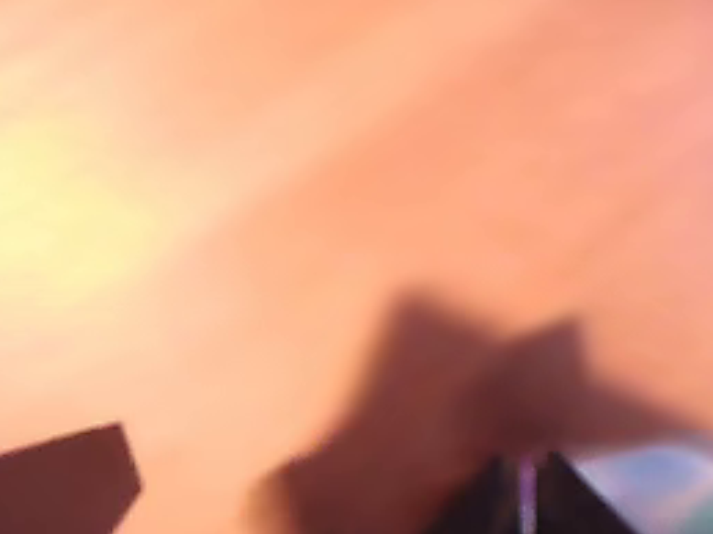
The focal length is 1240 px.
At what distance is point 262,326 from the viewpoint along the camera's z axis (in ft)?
0.60

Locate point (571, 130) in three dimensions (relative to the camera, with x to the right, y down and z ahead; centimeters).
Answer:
(3.8, -2.4, 21.8)

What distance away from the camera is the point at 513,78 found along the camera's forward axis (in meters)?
0.21

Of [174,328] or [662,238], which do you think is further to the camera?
[662,238]

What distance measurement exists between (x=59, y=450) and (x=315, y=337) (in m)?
0.04

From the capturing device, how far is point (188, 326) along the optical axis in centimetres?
17.7

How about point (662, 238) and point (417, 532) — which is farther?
point (662, 238)

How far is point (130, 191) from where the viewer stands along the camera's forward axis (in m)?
0.17

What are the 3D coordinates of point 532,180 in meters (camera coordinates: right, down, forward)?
(0.030, -0.015, 0.213)

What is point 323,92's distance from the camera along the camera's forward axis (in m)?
0.19

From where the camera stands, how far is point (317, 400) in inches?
7.45

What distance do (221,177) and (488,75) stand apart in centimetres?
5.3

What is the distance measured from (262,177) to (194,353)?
0.03 meters

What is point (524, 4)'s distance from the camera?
212 millimetres

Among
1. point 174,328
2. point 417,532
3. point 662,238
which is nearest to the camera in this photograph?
point 174,328

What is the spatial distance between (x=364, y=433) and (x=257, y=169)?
4.4 centimetres

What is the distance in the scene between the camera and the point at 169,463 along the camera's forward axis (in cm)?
17.5

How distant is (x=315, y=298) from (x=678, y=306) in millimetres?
83

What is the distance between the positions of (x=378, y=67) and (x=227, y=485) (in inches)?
2.64

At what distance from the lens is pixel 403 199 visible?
197 millimetres

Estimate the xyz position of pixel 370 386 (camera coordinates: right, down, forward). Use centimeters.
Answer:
(0.2, 1.9, 19.5)

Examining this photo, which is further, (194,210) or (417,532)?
(417,532)

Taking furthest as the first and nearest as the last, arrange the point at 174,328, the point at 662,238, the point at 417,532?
1. the point at 662,238
2. the point at 417,532
3. the point at 174,328
